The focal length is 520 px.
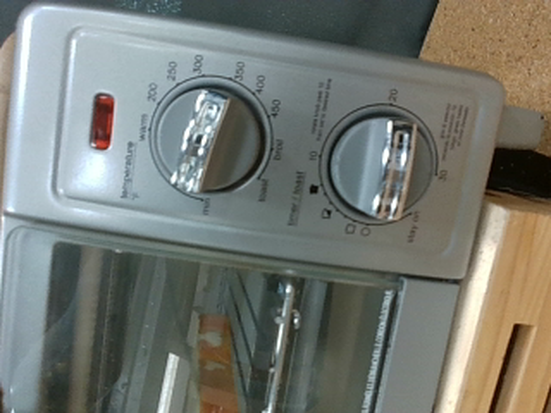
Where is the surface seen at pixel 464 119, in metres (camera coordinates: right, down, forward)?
(0.064, -0.031, 0.190)

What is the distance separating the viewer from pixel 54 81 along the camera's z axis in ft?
0.61

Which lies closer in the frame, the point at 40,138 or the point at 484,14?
the point at 40,138

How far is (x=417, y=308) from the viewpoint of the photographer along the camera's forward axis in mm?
204

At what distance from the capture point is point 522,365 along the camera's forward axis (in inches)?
8.28

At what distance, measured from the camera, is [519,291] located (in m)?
0.20

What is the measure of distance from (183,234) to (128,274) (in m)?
0.03

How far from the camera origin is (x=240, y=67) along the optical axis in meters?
0.18

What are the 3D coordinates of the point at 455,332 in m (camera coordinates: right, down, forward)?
(0.067, 0.050, 0.208)

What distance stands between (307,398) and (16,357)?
11.5 cm

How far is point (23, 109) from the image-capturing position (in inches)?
7.42

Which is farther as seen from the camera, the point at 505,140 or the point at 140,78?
the point at 505,140

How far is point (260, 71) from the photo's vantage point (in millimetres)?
181

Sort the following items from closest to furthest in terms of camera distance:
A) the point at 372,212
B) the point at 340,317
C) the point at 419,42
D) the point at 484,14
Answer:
the point at 372,212, the point at 340,317, the point at 484,14, the point at 419,42

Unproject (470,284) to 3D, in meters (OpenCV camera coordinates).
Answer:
(0.072, 0.031, 0.204)

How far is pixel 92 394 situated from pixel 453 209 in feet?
0.52

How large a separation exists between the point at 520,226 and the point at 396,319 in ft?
0.19

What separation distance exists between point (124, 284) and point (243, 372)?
2.29 inches

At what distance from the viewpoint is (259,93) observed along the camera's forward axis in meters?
0.18

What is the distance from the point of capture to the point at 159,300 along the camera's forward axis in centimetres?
20.3

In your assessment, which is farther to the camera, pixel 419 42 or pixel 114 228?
pixel 419 42

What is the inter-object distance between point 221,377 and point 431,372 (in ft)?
0.27

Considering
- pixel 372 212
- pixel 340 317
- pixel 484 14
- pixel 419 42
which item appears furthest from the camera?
pixel 419 42
